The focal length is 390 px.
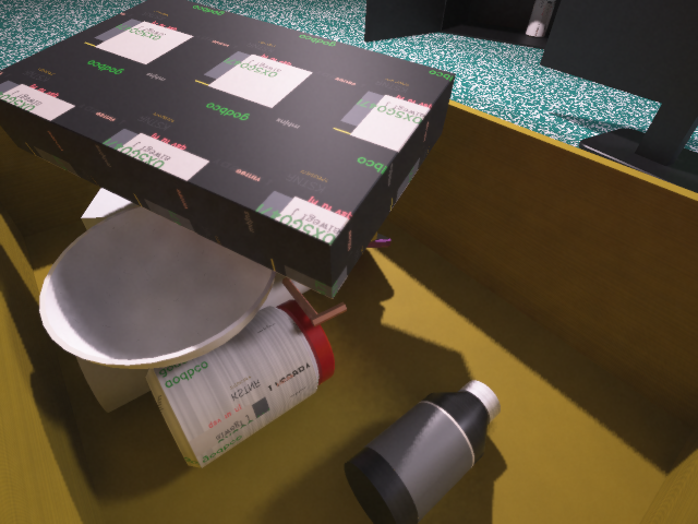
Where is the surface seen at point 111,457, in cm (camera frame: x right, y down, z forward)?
(-16.8, 13.9, 27.5)

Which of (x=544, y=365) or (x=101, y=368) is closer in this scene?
(x=101, y=368)

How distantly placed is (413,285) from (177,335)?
0.799 ft

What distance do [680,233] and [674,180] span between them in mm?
470

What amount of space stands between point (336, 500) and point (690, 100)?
2.482 feet

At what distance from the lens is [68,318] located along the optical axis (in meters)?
0.251

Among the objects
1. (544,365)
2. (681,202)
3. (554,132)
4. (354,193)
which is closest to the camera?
(354,193)

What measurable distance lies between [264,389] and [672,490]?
271mm

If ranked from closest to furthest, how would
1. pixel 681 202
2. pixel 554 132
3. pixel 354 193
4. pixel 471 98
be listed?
pixel 354 193, pixel 681 202, pixel 554 132, pixel 471 98

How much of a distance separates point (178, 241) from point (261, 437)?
0.169 meters

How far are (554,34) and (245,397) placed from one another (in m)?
0.887

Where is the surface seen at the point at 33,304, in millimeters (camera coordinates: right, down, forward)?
(-277, 37, 341)

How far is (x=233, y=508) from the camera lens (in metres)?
0.255

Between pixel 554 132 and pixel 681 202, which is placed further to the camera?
pixel 554 132

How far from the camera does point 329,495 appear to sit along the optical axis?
263 mm

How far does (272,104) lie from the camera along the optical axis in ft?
0.903

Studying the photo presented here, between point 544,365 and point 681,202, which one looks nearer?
point 681,202

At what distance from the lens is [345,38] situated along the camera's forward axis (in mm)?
1331

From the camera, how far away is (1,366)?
0.203 meters

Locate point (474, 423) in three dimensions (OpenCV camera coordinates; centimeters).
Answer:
(8.3, 10.6, 25.5)

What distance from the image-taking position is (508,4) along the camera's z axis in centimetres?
155.1

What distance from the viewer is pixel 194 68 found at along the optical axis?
0.994ft

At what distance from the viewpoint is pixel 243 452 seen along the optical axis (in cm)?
28.2
